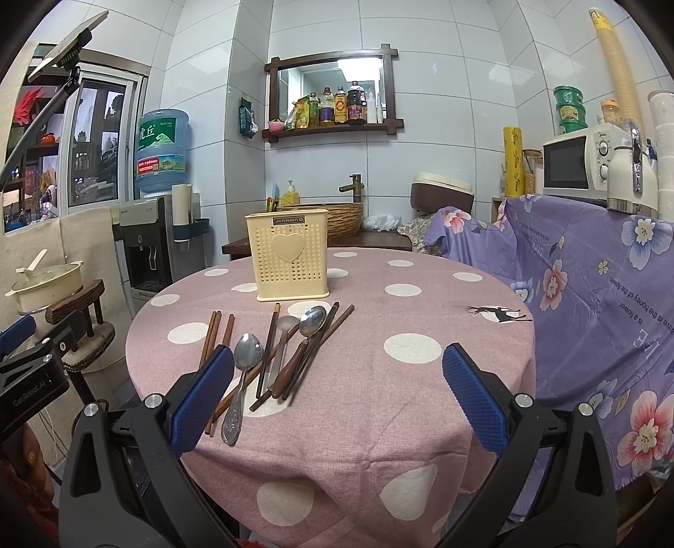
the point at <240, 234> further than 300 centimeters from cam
nope
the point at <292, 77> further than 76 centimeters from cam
yep
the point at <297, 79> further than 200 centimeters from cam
nope
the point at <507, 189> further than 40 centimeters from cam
yep
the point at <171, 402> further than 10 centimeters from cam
nope
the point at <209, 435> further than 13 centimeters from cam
yep
